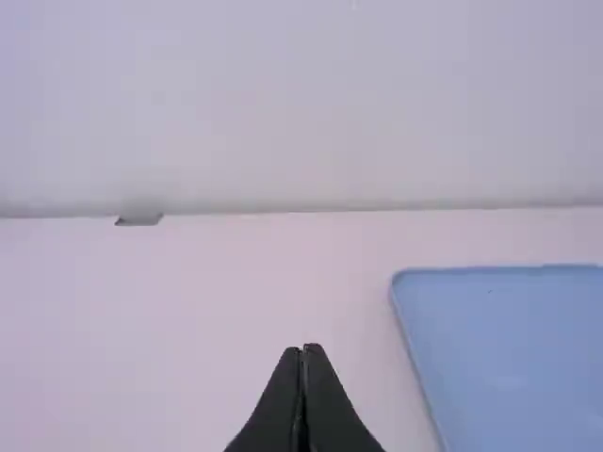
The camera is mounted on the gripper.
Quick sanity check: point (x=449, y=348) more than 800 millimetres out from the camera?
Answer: No
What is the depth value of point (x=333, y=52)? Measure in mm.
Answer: 489 millimetres
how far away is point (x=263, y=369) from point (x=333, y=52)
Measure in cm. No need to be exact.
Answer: 40 centimetres
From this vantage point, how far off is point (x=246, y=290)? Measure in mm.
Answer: 416 millimetres
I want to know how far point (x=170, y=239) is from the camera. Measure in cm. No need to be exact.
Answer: 51 centimetres
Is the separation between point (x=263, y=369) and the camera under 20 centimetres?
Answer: No
